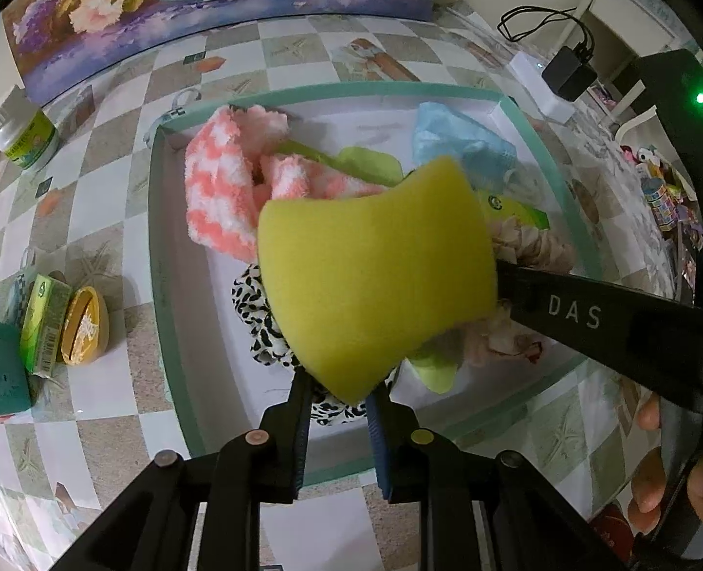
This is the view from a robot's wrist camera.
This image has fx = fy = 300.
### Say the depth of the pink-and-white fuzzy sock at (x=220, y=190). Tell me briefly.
12.3cm.

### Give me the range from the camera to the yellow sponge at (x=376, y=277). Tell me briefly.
Roughly 9.9cm.

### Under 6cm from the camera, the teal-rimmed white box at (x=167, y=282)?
no

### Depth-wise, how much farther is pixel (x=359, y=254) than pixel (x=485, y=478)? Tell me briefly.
I'd say 3.8cm.

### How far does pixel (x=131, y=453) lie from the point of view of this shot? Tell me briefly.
12.6cm.

